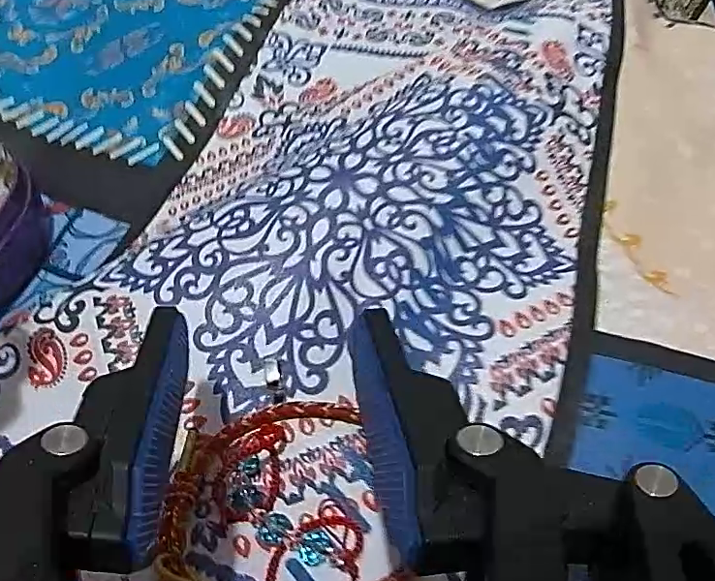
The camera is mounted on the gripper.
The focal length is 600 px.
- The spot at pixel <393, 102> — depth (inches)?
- That's 8.0in.
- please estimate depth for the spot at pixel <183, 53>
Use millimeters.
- Estimated at 258mm.
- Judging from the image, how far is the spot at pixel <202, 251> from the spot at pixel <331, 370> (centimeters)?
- They're about 5.0cm apart.
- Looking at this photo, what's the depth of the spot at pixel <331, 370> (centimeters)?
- That's 15.0cm.
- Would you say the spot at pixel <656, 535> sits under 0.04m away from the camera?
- no
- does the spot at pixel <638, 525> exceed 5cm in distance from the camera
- yes
